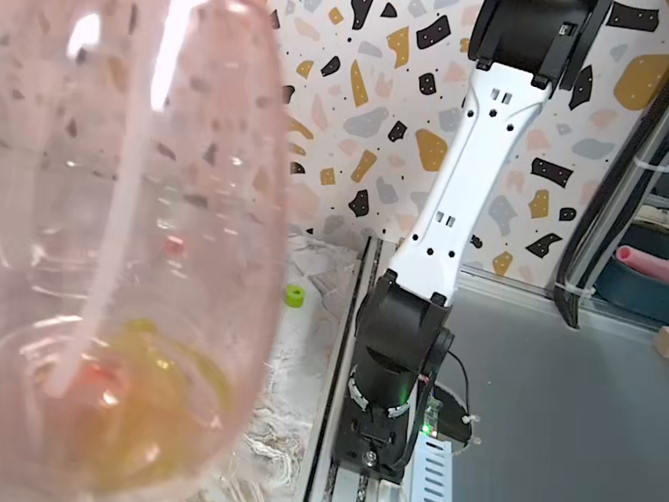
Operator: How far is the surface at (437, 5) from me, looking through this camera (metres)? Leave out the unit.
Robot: 0.698
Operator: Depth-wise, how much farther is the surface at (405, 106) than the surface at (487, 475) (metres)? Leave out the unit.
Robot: 0.213
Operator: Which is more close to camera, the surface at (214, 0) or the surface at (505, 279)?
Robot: surface at (214, 0)
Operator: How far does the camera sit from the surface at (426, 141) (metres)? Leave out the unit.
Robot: 0.780
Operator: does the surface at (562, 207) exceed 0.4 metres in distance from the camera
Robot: Yep.
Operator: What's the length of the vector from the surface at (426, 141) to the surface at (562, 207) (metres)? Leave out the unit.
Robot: 0.212
